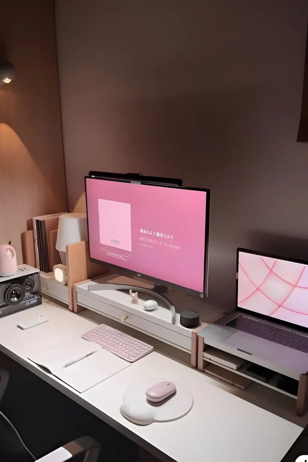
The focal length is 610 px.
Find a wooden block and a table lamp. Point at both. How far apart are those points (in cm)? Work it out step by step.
Wooden block: pixel (75, 268), depth ≈ 241.3 cm
Table lamp: pixel (71, 232), depth ≈ 248.7 cm
Gap across the image ≈ 14.7 cm
Depth gap = 248.7 − 241.3 = 7.4 cm
Straight-line distance = √(gap across the image² + depth gap²) = √(14.7² + 7.4²) = 16.5 cm
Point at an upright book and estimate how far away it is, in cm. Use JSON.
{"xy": [44, 239], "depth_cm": 263.2}
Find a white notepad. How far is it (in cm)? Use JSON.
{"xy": [82, 367], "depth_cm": 202.0}
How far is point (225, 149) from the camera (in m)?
2.166
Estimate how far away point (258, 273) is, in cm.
202.5
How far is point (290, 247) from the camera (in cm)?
204.2
